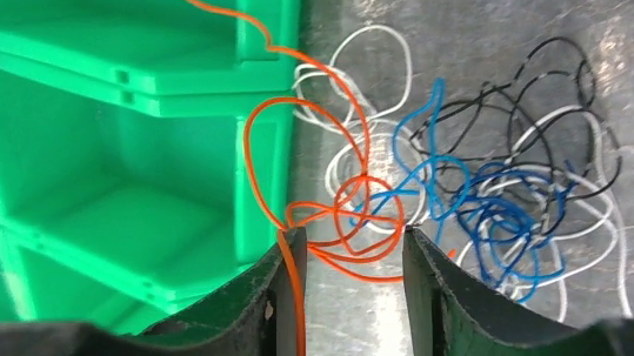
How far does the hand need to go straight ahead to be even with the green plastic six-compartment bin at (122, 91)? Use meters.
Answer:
0.084 m.
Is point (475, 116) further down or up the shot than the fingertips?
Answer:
Up.
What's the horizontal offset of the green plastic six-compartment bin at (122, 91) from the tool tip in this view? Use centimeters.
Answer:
Left: 10.4 cm.
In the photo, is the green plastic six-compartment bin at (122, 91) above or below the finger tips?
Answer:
Above.
